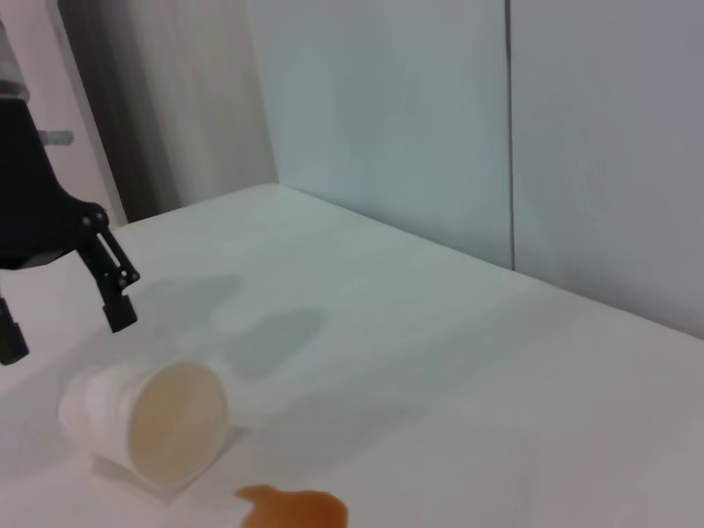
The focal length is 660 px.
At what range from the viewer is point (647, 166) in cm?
45.9

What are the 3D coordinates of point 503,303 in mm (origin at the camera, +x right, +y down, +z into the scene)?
(118, 30, 545)

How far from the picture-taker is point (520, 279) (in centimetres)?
57.6

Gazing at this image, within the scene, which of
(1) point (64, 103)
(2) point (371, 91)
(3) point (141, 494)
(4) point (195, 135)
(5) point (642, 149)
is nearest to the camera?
(3) point (141, 494)

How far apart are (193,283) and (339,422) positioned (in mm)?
279

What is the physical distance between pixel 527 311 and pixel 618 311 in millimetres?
67

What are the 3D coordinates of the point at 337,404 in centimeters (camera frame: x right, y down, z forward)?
(-1.5, 9.3, 44.8)

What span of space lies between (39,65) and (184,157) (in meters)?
0.454

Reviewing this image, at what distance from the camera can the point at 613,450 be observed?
381 mm

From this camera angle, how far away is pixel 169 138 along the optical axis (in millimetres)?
1391

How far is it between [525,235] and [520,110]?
0.108 meters

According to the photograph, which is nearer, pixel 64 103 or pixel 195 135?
pixel 195 135

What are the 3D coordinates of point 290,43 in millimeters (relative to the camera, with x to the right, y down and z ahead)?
(-77, -249, 750)

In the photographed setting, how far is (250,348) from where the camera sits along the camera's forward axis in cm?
52.7

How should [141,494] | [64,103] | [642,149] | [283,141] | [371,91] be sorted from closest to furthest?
[141,494] → [642,149] → [371,91] → [283,141] → [64,103]

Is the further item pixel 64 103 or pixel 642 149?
pixel 64 103

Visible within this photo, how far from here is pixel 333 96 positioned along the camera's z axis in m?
0.722

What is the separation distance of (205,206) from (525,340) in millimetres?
506

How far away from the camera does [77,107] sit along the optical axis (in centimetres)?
152.8

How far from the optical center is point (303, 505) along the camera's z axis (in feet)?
1.211

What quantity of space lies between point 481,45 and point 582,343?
246 millimetres

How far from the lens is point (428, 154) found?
0.633 m
